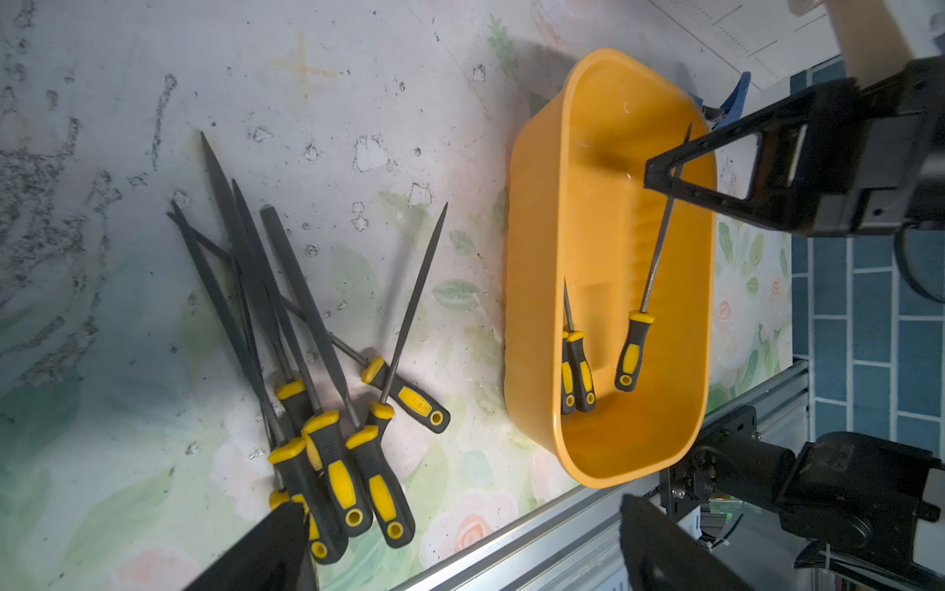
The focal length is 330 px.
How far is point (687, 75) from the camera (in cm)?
33.9
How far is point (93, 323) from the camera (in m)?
0.139
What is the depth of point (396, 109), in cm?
19.7
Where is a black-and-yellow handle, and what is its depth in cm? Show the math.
Pixel: (631, 353)
Edges: (622, 390), (643, 313)
Apparent size = sqrt((643 - 622)^2 + (390 - 313)^2) = 80 px
Actual size: about 5.9 cm
Depth = focal length * actual size / apparent size = 330 * 5.9 / 80 = 24.3 cm
